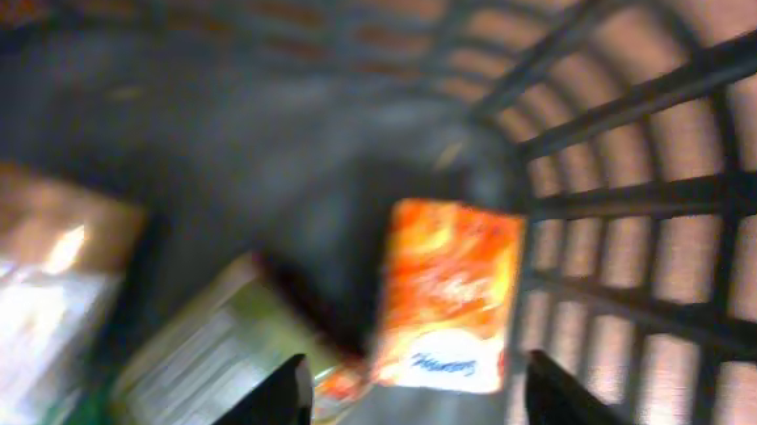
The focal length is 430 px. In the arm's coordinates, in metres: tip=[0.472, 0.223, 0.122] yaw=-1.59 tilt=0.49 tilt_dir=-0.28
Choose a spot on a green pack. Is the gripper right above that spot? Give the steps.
Green pack: at (197, 369)
Spot straight below the gripper: (392, 312)
Offset right in the image: about -0.058 m
Offset up in the image: about -0.007 m
Image right, in the arm's axes = (cos(yaw), sin(yaw)) = (cos(-1.59), sin(-1.59)) = (-0.019, -1.000)
Image up, in the arm's axes = (-sin(yaw), cos(yaw)) = (1.000, -0.019)
Move = offset right * image right + offset up * image up = -0.058 * (-0.019, -1.000) + (-0.007) * (1.000, -0.019) = (-0.006, 0.058) m
Target = tip + move = (0.472, 0.223) + (-0.006, 0.058) = (0.466, 0.281) m
Length of the move = sqrt((-0.006)^2 + 0.058^2) = 0.058 m
Lined up (within 0.02 m)? 0.058 >= 0.02, so no
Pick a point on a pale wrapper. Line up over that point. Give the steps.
Pale wrapper: at (54, 303)
Spot straight below the gripper: (392, 312)
Offset right in the image: about -0.111 m
Offset up in the image: about 0.008 m
Image right, in the arm's axes = (cos(yaw), sin(yaw)) = (cos(-1.59), sin(-1.59)) = (-0.019, -1.000)
Image up, in the arm's axes = (-sin(yaw), cos(yaw)) = (1.000, -0.019)
Move = offset right * image right + offset up * image up = -0.111 * (-0.019, -1.000) + 0.008 * (1.000, -0.019) = (0.010, 0.111) m
Target = tip + move = (0.472, 0.223) + (0.010, 0.111) = (0.482, 0.334) m
Length of the move = sqrt(0.010^2 + 0.111^2) = 0.111 m
Lined up before the move (within 0.02 m)? 0.111 >= 0.02, so no
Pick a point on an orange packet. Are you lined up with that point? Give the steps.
Orange packet: at (446, 297)
Spot straight below the gripper: (392, 312)
Offset right in the image: about 0.022 m
Offset up in the image: about 0.006 m
Image right, in the arm's axes = (cos(yaw), sin(yaw)) = (cos(-1.59), sin(-1.59)) = (-0.019, -1.000)
Image up, in the arm's axes = (-sin(yaw), cos(yaw)) = (1.000, -0.019)
Move = offset right * image right + offset up * image up = 0.022 * (-0.019, -1.000) + 0.006 * (1.000, -0.019) = (0.006, -0.022) m
Target = tip + move = (0.472, 0.223) + (0.006, -0.022) = (0.478, 0.201) m
Length of the move = sqrt(0.006^2 + (-0.022)^2) = 0.023 m
Lined up (within 0.02 m)? 0.023 >= 0.02, so no
